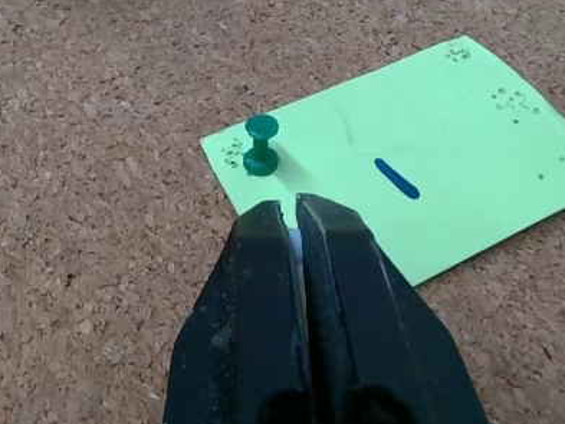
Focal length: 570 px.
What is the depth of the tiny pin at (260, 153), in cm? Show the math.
Actual size: about 1.4 cm
Edges: (260, 115), (260, 176)
Size in pixels = 176 - 115 = 61 px
Distance from the camera = focal length * actual size / size in pixels = 570 * 1.4 / 61 = 13.1 cm
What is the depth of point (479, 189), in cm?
12.1
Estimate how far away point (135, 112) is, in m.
0.135
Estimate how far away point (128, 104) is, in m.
0.137
